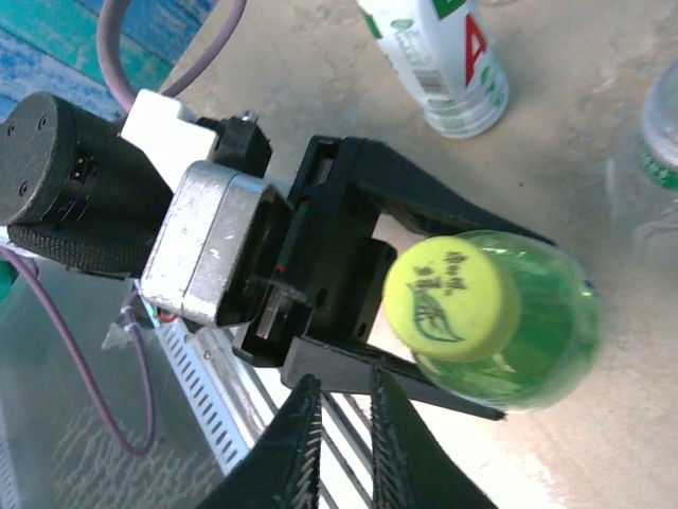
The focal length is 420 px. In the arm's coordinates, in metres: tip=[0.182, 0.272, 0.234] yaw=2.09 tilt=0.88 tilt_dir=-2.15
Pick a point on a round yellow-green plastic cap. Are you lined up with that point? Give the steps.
Round yellow-green plastic cap: at (450, 299)
Going straight down, the gripper lands at: (428, 384)
Error right in the image ≈ 0.024 m
Error up in the image ≈ 0.021 m
Image right, in the arm's axes = (cos(yaw), sin(yaw)) = (cos(2.09), sin(2.09)) = (-0.496, 0.868)
Image up, in the arm's axes = (-sin(yaw), cos(yaw)) = (-0.868, -0.496)
Move = error right × image right + error up × image up = 0.024 × (-0.496, 0.868) + 0.021 × (-0.868, -0.496) = (-0.030, 0.010) m
Target = tip + move = (0.182, 0.272) + (-0.030, 0.010) = (0.152, 0.282) m
Length of the move = √((-0.030)² + 0.010²) = 0.032 m
Lined up (within 0.02 m)? 0.032 ≥ 0.02, so no
